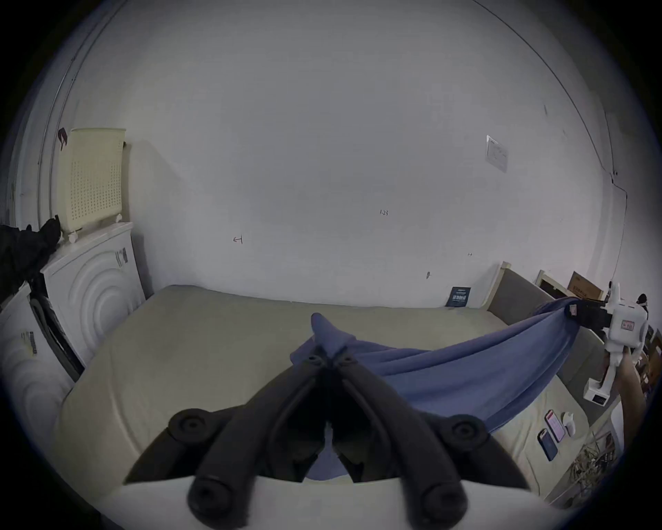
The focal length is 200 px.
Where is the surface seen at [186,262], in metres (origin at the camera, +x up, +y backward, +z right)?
(0.016, -0.833, -0.749)

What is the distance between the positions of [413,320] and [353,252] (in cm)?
45.3

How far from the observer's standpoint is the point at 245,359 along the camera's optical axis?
54.4 centimetres

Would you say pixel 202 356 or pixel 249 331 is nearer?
pixel 202 356

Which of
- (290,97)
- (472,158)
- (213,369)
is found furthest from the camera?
(472,158)

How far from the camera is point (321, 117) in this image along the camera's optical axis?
2.130 feet

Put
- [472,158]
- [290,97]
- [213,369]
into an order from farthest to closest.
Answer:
1. [472,158]
2. [290,97]
3. [213,369]

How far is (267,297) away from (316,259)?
319 millimetres

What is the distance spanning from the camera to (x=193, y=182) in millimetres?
693

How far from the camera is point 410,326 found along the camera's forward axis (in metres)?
0.842

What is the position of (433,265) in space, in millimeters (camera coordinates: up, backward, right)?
(2, -967, 549)

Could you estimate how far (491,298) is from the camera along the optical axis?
1033 millimetres

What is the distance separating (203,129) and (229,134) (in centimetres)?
14.2

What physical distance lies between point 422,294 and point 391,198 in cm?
57.0

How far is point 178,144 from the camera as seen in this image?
606 millimetres

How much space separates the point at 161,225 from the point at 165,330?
55.5 centimetres

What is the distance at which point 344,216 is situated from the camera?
82.5 centimetres

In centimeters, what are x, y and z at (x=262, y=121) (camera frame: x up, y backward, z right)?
(59.5, -63.1, -28.2)

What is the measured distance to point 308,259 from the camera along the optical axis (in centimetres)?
88.6

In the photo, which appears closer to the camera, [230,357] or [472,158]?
[230,357]

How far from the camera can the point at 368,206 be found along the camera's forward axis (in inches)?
32.21

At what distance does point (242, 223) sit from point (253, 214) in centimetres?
6.6
